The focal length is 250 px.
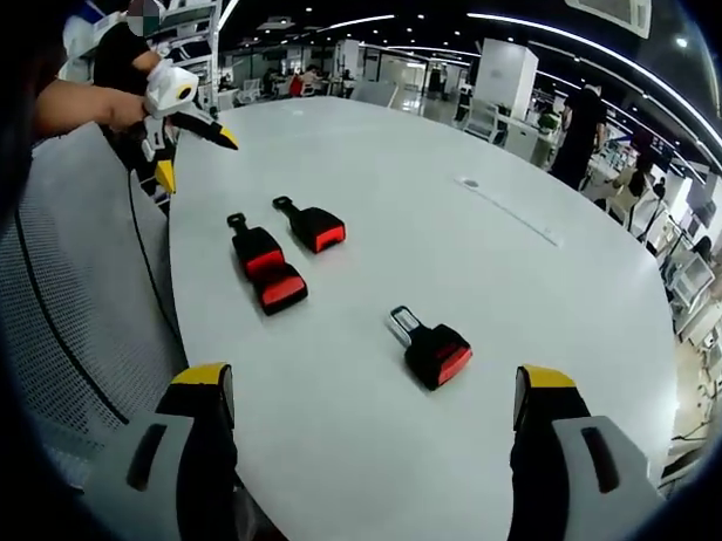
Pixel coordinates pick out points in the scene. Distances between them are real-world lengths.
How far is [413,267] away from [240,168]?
0.48 m

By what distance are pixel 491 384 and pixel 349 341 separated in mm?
147

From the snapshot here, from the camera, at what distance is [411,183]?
49.7cm

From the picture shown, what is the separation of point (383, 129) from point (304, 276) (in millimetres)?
791

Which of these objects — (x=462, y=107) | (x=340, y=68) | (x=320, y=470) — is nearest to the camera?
(x=320, y=470)

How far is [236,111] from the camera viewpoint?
1.22 meters

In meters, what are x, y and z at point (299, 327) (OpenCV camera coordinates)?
(-0.061, 0.056, 0.235)

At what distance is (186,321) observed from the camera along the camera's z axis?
0.22m

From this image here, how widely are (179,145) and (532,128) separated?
3.91 meters

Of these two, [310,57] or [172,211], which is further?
[310,57]

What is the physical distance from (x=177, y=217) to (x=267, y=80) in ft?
21.18

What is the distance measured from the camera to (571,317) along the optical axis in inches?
10.19

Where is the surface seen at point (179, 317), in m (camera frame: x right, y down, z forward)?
(-0.204, 0.054, 0.222)

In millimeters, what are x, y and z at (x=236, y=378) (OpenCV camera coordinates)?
(-112, 98, 188)

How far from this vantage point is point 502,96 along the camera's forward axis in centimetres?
328.8

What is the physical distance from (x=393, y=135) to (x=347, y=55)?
6.13 meters

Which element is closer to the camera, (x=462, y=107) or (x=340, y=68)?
(x=462, y=107)

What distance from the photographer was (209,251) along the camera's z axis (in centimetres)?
30.3

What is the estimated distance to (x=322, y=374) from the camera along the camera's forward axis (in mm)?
203

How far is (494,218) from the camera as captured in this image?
0.43 metres

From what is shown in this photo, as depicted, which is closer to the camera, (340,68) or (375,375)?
(375,375)

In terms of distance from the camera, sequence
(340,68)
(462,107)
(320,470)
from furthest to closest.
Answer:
(340,68), (462,107), (320,470)

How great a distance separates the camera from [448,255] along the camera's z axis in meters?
0.33
